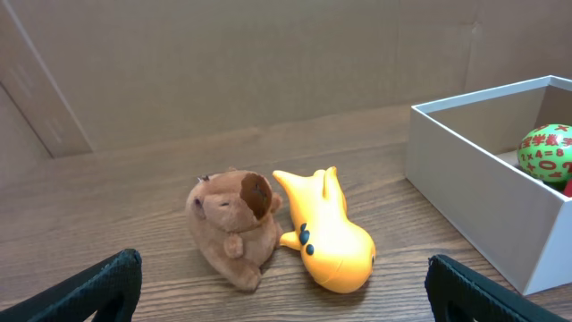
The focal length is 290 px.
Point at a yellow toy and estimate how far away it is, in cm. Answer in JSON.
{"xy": [332, 241], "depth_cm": 23.8}
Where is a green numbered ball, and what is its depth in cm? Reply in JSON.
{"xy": [545, 147], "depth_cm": 31.2}
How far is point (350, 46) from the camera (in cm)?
54.0
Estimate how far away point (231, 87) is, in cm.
56.9
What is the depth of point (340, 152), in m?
0.474
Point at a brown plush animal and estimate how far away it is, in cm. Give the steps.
Position in the image: (233, 202)
Edge pixels: (211, 265), (255, 174)
Size in pixels = sqrt((255 - 211)^2 + (265 - 174)^2) = 101 px
Actual size: about 9.4 cm
Distance from the camera = focal length * actual size / size in pixels = 290 * 9.4 / 101 = 27.0 cm
